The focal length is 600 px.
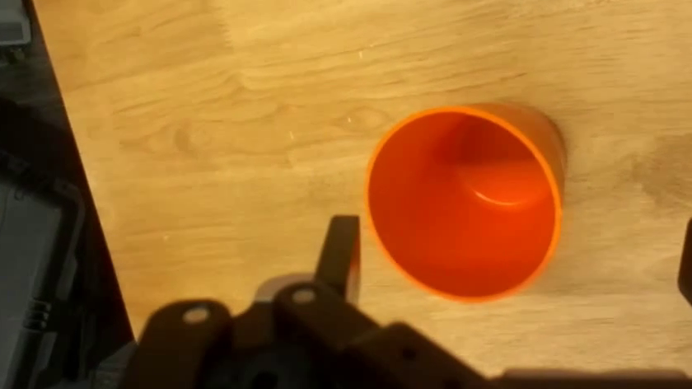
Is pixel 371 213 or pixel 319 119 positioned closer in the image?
pixel 371 213

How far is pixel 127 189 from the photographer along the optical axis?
42.4 cm

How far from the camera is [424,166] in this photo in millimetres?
276

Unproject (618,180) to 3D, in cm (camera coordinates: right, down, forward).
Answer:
(12.7, -0.6, 27.1)

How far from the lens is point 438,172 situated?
0.961 feet

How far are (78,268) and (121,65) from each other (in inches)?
36.91

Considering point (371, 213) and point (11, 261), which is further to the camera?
point (11, 261)

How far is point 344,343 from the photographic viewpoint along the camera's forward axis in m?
0.097

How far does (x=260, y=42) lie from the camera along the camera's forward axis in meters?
0.341

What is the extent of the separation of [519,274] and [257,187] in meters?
0.192

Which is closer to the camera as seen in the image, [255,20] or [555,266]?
[555,266]

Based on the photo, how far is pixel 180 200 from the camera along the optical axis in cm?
40.4

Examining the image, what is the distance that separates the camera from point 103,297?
51.97 inches

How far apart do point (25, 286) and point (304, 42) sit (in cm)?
105.1

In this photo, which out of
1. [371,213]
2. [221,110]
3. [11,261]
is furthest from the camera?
[11,261]

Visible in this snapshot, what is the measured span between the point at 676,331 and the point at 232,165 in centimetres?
26.0

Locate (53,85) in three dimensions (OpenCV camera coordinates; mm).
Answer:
(-691, -262, 1506)

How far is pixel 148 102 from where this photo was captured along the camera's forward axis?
1.286 feet

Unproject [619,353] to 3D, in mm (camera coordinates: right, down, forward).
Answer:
(137, 80, 294)

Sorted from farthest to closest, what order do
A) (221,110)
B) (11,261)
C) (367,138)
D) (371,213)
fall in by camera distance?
(11,261) → (221,110) → (367,138) → (371,213)

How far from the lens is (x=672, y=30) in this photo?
0.243m

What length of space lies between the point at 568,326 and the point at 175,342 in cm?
24.9

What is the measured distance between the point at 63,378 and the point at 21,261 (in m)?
0.285
